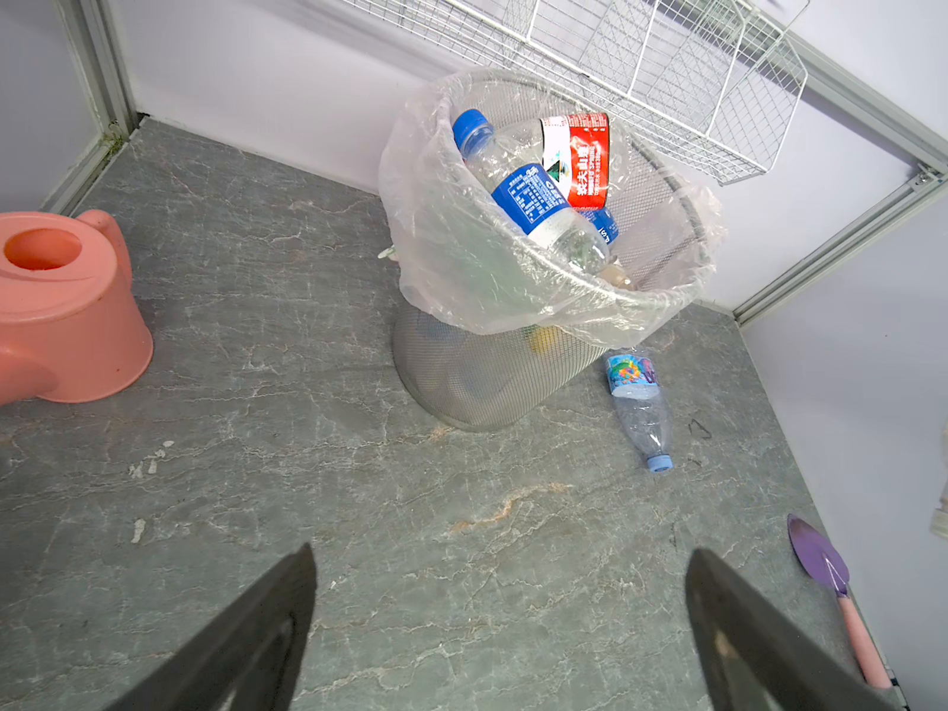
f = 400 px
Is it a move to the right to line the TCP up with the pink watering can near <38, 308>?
No.
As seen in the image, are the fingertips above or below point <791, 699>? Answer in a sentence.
In the image, the fingertips are above point <791, 699>.
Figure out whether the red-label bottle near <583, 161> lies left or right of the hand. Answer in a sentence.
Relative to my fingers, the red-label bottle near <583, 161> is on my right.
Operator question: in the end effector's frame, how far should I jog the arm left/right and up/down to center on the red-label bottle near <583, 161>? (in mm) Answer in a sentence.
Aligning the claw with the red-label bottle near <583, 161> in the gripper's frame takes 87 millimeters to the right and 67 millimeters up.
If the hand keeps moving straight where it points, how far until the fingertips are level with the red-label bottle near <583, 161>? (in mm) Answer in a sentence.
Measured along the approach axis, the fingertips are short of the red-label bottle near <583, 161> by 339 millimeters.
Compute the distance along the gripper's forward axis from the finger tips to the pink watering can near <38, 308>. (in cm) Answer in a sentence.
The along-axis distance from the fingertips to the pink watering can near <38, 308> works out to 19.3 centimeters.
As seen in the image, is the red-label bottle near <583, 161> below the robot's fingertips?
No.
